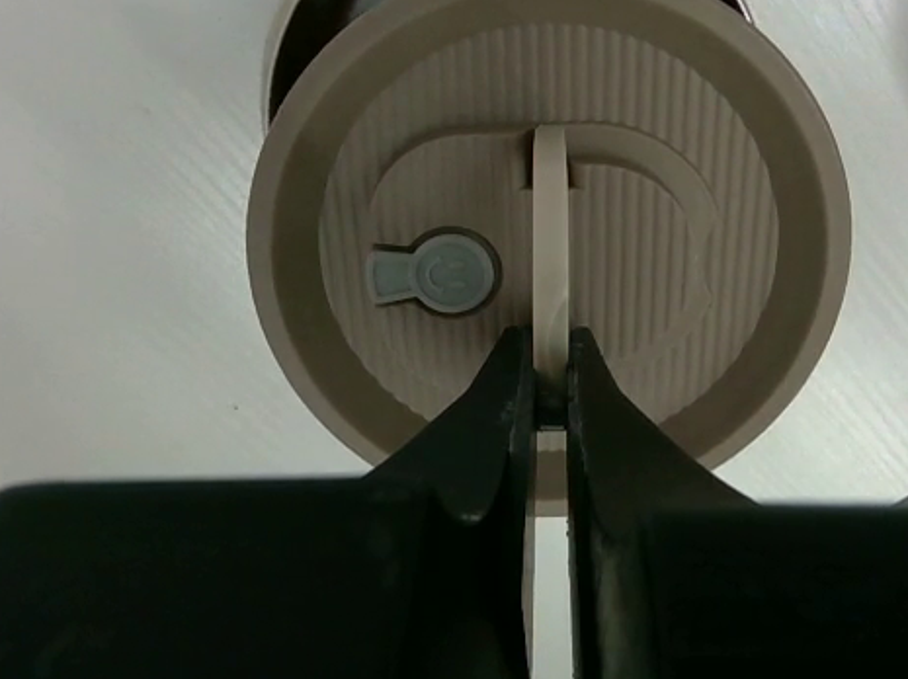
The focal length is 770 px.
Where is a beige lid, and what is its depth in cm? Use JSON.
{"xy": [703, 166], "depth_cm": 14.0}
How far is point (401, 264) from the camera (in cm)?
14.2
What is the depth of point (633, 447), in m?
0.09
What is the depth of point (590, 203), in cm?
13.8
